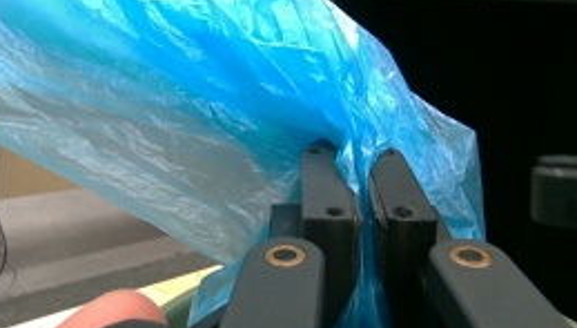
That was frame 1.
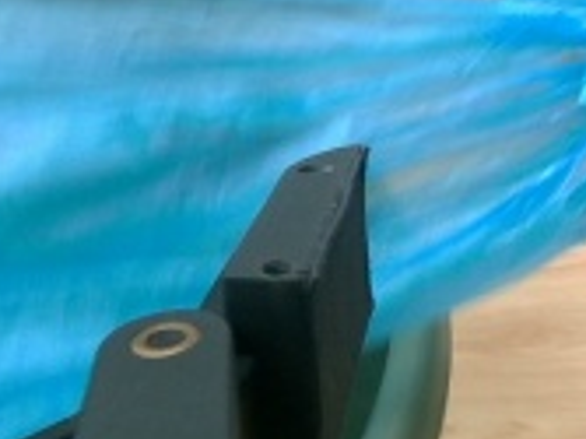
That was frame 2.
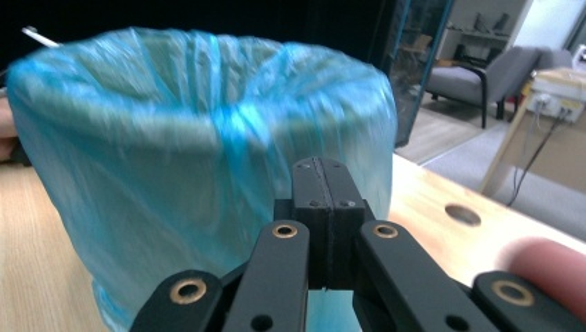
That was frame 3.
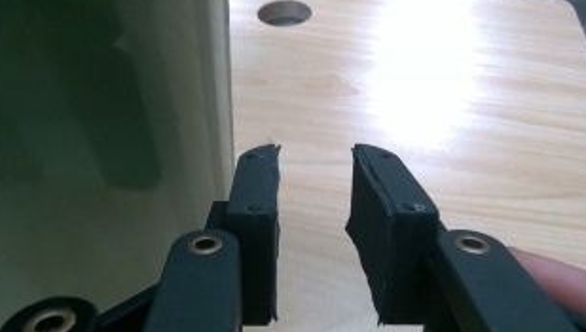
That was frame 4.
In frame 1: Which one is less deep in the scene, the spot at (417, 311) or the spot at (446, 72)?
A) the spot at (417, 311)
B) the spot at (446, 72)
A
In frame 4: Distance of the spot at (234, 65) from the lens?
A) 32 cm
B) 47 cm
A
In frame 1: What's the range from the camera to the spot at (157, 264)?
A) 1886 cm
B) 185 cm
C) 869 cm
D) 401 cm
B
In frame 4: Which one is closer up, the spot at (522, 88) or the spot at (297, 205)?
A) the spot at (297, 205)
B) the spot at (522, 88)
A
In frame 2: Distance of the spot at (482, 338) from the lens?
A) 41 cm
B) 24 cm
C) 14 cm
A
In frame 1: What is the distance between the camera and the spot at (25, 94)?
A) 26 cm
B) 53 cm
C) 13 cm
C
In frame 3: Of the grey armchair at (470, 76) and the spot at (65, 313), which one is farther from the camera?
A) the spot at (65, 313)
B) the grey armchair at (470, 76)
B
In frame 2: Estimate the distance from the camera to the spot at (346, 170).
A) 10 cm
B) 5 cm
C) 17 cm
A
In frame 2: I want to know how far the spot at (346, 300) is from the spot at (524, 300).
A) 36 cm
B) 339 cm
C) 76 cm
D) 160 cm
A
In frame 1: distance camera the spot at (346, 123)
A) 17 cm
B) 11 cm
B
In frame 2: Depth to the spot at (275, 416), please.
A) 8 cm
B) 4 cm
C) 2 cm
A
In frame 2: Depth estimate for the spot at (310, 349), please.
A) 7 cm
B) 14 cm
A
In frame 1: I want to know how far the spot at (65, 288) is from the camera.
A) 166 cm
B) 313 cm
A
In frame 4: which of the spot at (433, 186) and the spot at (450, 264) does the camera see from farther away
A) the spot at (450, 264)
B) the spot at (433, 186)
B
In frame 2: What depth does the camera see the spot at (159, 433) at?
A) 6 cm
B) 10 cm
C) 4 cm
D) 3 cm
A
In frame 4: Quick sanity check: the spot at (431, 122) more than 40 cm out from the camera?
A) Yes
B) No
B
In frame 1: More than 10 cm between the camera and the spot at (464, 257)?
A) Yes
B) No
B
